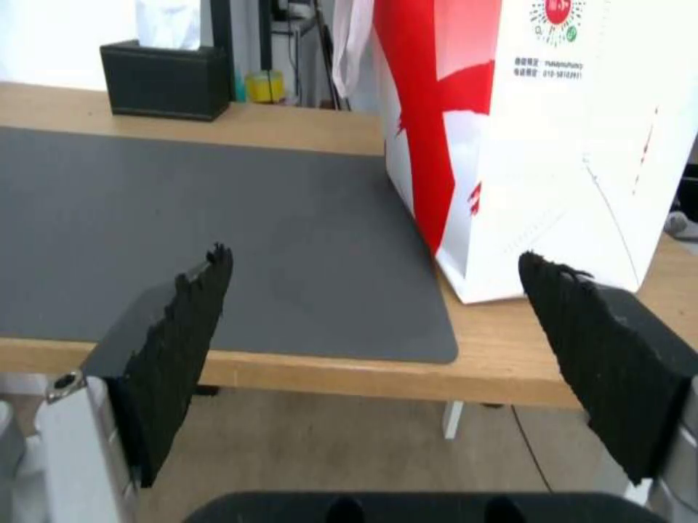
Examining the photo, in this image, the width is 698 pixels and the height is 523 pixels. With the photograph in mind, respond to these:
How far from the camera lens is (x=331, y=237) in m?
0.41

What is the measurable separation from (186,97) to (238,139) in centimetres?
14.8

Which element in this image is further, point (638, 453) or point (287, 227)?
point (287, 227)

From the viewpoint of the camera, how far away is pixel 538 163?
289 mm

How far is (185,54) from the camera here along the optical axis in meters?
0.67

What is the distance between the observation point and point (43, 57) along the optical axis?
32.48 inches

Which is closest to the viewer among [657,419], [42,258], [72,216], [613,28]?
[657,419]

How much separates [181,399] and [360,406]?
135.3 cm

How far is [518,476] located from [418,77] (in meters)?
1.25

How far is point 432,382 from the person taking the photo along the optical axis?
0.28 m

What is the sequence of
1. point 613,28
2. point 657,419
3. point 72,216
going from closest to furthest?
1. point 657,419
2. point 613,28
3. point 72,216

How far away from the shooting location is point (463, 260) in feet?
1.03

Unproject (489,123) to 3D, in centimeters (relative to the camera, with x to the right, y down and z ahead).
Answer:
(11.0, -8.2, 27.7)

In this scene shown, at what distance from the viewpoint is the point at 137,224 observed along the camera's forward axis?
406 millimetres

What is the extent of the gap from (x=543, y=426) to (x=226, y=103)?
141.9cm

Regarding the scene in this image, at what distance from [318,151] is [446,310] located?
375 mm

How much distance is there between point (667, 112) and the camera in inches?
11.27

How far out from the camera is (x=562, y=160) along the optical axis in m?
0.29

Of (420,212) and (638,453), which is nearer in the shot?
(638,453)

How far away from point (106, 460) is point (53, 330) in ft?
0.98

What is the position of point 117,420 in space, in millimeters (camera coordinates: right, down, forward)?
(-48, 25, 73)

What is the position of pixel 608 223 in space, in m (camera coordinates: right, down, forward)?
(0.230, -0.027, 0.312)

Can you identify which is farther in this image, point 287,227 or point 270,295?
point 287,227
